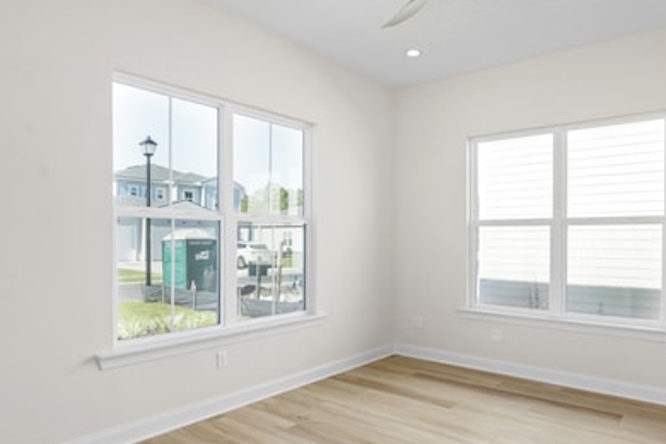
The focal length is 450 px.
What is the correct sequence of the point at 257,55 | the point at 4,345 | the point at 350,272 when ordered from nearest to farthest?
the point at 4,345 < the point at 257,55 < the point at 350,272

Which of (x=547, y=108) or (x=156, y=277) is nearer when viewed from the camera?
(x=156, y=277)

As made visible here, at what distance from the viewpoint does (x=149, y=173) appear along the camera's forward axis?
10.5ft

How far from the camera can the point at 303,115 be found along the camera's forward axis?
407 cm

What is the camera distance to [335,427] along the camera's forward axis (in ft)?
9.68

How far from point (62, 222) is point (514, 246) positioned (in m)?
3.51

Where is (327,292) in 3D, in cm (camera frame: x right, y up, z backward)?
(-3, -68, -420)

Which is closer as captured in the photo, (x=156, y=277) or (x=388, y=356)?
(x=156, y=277)

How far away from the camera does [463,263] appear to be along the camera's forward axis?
4.34 meters

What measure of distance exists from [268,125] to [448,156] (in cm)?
180

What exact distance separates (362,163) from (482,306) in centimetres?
188

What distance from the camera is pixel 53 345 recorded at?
8.62 ft

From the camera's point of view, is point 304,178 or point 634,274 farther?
point 304,178

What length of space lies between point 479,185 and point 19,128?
11.7 feet

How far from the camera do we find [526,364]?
3812mm

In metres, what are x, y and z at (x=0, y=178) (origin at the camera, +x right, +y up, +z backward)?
(-1.64, 0.20, -2.52)

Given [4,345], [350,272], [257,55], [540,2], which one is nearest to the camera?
[4,345]

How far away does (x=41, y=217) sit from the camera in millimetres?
2635

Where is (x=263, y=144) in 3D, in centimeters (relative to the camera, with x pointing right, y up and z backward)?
(-54, 63, -392)

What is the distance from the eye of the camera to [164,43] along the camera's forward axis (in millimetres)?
3198

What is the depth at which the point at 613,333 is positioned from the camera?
332cm

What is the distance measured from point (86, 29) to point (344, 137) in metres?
2.19

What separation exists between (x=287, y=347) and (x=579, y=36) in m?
3.48
